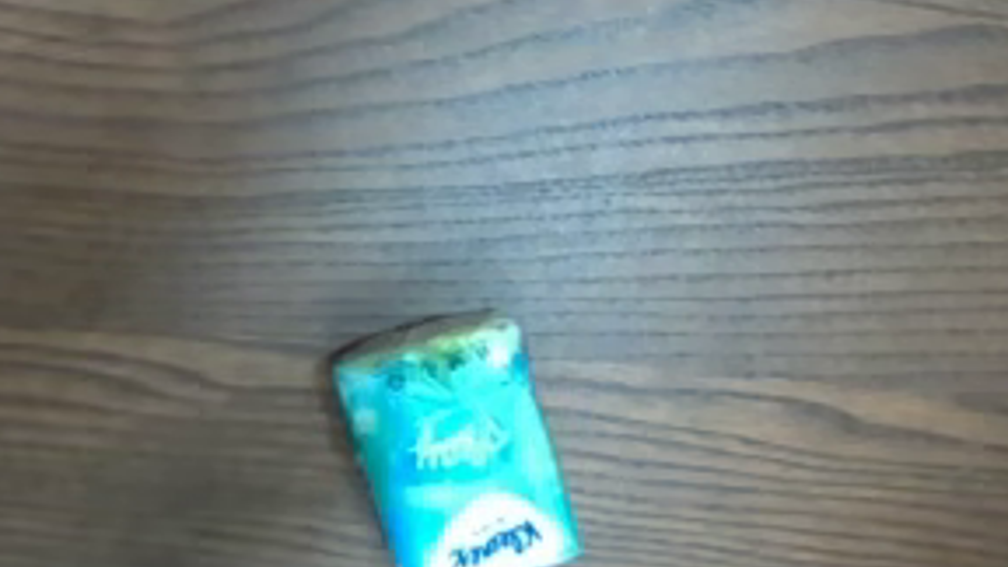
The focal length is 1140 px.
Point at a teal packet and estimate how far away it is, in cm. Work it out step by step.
Position in the image: (432, 379)
Endpoints: (368, 482), (542, 431)
Size in the image = sqrt((542 - 368)**2 + (482 - 431)**2) = 181 px
Real size ~ 5.0 cm
Distance from the camera = focal length * real size / size in the image = 1140 * 5.0 / 181 = 31.5 cm
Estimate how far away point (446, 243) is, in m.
0.336
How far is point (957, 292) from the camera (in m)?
0.367
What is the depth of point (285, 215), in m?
0.327
